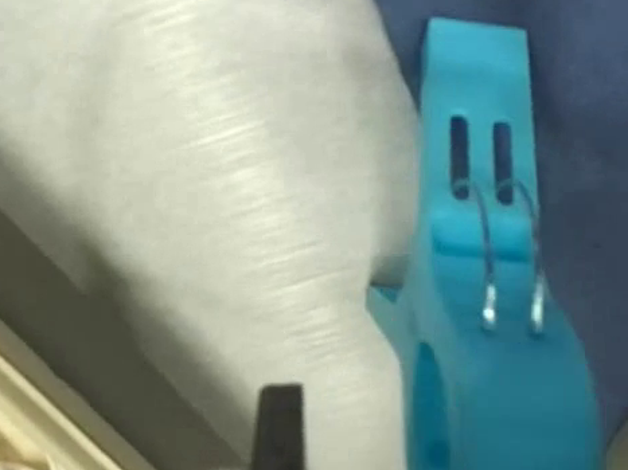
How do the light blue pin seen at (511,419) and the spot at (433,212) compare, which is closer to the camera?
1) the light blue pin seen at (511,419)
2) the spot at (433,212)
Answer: 1
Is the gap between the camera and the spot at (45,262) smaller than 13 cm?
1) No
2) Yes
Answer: 1
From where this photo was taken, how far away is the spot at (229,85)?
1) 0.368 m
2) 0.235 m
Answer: 2
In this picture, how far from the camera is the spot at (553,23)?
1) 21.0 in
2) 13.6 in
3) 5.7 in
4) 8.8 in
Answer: 4
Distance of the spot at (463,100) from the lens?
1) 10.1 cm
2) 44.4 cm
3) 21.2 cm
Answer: 3
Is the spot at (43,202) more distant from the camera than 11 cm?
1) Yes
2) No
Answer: 1
